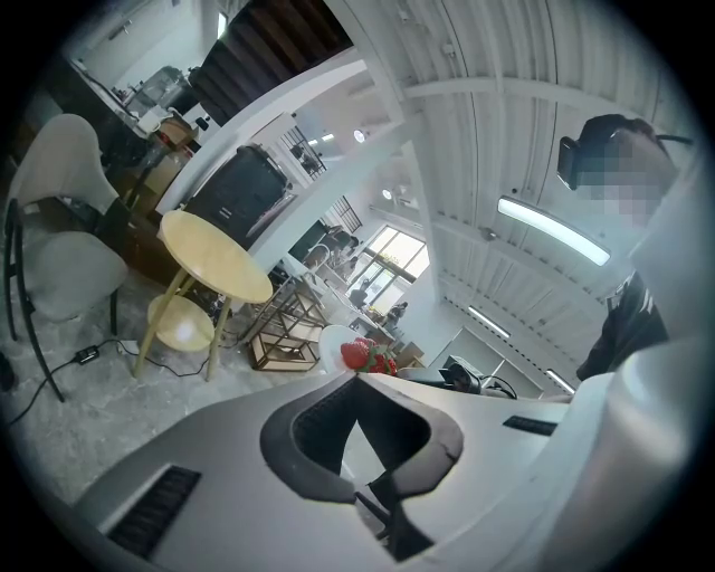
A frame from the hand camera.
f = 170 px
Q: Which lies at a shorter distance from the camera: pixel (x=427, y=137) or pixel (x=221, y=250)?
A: pixel (x=221, y=250)
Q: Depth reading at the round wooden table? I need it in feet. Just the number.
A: 1.7
